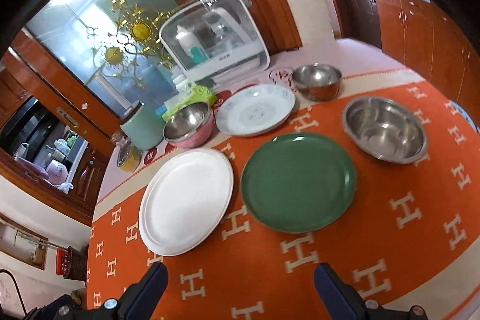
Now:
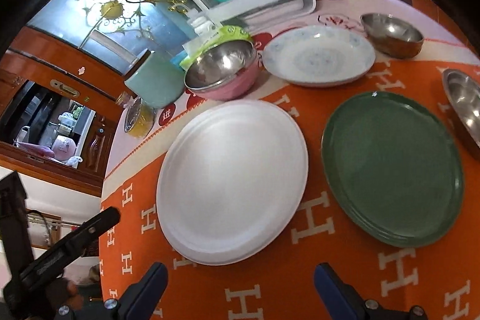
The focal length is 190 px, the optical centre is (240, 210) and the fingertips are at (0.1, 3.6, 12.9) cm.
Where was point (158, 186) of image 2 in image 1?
[141, 207]
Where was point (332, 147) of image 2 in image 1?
[248, 178]
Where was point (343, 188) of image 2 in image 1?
[253, 201]
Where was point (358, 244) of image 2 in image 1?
[266, 236]
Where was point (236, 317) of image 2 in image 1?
[187, 295]
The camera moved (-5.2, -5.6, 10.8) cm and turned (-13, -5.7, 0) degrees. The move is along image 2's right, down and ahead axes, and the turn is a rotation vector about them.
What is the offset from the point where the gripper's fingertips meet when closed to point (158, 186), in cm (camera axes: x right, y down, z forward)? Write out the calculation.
Same point in image 1: (141, 207)
Lens distortion: too large to triangulate
Estimated depth ~ 28.2 cm
Right of the camera ~ -13.2 cm
Down from the camera ~ -3.9 cm
From the fingertips = (right, down, depth) - fingertips = (-13.2, -3.9, 28.2) - (0.1, 3.6, 12.9) = (-13.3, -7.5, 15.3) cm
If I closed now, would that point be between the fingertips? no
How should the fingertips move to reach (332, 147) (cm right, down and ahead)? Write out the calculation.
Same point in image 1: (248, 178)
Lens distortion: too large to triangulate
Estimated depth ~ 17.2 cm
Right of the camera ~ 9.5 cm
Down from the camera ~ -6.5 cm
From the fingertips = (right, down, depth) - fingertips = (9.5, -6.5, 17.2) - (0.1, 3.6, 12.9) = (9.4, -10.1, 4.3) cm
If I closed now, would that point be between the fingertips? no
